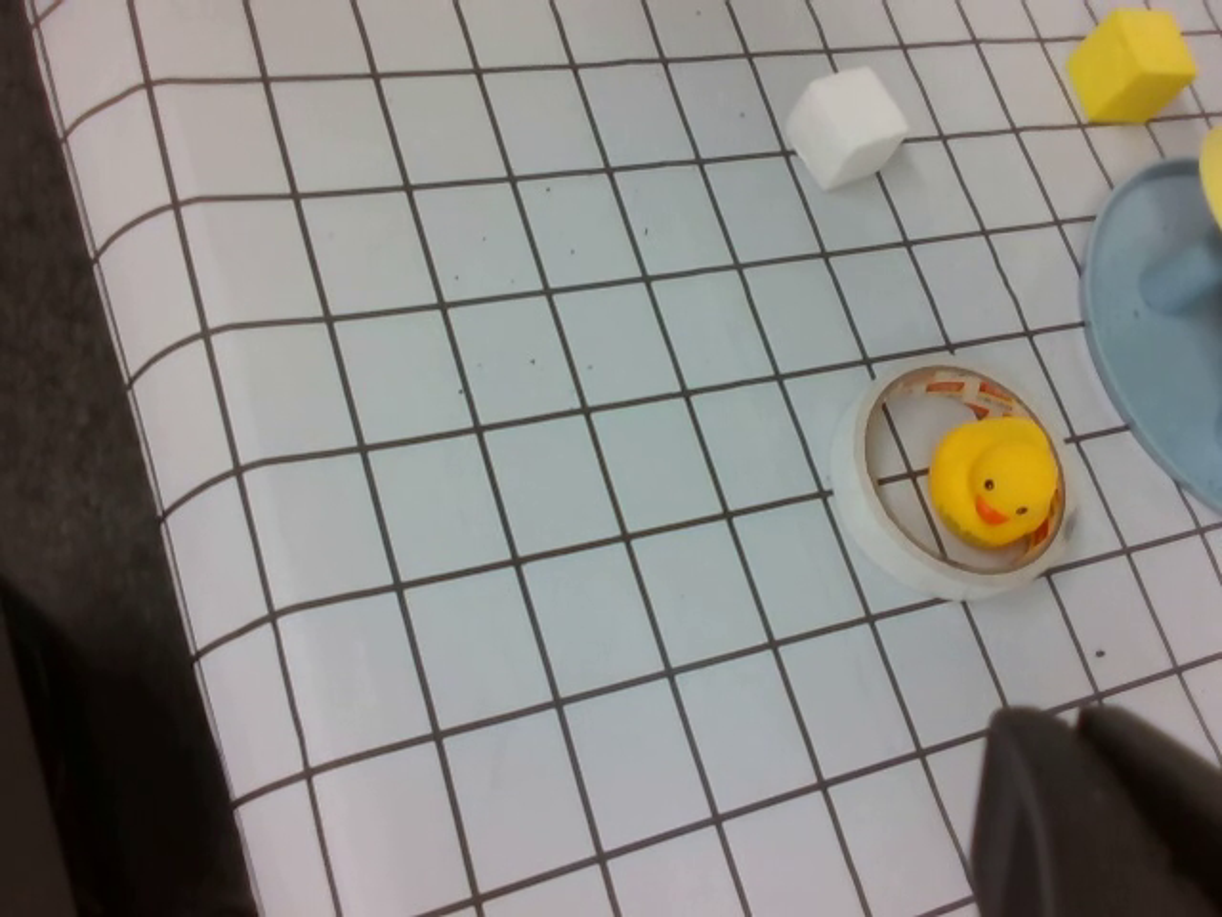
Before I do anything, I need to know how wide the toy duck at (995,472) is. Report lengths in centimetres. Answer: Best guess: 4.0 cm.
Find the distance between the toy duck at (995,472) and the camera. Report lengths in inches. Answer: Maybe 15.0 in.
